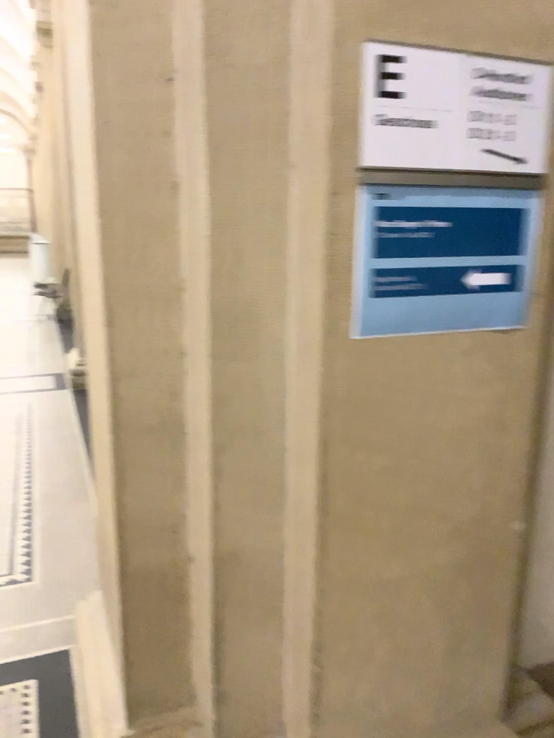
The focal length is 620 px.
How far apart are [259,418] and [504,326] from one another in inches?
21.8

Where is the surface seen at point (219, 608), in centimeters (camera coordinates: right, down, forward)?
(-13, 55, 140)

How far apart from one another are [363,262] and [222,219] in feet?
0.96

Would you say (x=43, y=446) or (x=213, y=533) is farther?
(x=43, y=446)

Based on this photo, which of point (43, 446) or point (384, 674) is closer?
point (384, 674)

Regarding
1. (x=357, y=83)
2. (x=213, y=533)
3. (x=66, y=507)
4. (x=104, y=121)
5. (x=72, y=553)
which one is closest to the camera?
(x=357, y=83)

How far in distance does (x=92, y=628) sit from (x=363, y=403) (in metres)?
1.33

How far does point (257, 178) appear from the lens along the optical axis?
121 centimetres

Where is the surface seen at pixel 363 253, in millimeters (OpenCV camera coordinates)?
(159, -210, 1148)

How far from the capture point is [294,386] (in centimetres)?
129

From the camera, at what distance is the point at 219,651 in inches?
56.1

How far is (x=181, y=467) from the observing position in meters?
1.49

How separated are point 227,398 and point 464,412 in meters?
0.51

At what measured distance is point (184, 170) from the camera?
1272 mm

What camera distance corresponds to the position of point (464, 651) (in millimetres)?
1480

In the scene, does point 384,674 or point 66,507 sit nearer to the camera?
point 384,674

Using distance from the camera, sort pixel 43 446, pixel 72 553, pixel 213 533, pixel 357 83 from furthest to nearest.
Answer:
pixel 43 446 > pixel 72 553 > pixel 213 533 > pixel 357 83

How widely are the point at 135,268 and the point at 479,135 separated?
2.45ft

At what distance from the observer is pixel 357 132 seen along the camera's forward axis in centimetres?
108

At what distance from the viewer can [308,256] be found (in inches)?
47.3

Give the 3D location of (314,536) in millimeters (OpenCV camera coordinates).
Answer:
(75, 348, 1268)

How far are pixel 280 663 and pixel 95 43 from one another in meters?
1.42

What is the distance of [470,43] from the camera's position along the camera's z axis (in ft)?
3.71
